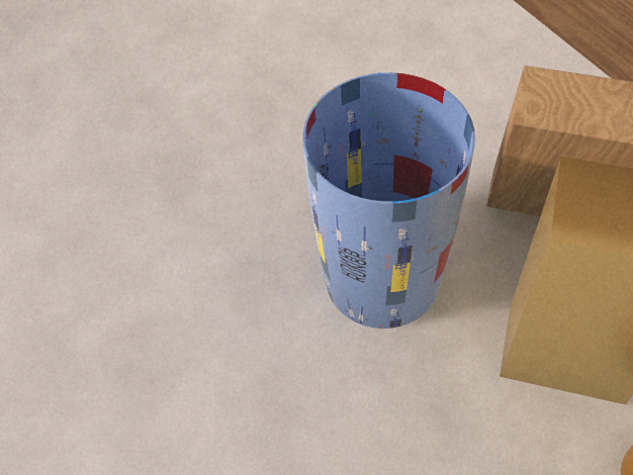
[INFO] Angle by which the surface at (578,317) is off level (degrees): 90
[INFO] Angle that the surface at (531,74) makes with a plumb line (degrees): 64
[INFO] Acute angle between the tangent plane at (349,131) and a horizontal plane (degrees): 89
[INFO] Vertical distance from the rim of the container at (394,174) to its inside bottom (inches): 5.9
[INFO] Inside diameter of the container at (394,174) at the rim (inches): 3.6
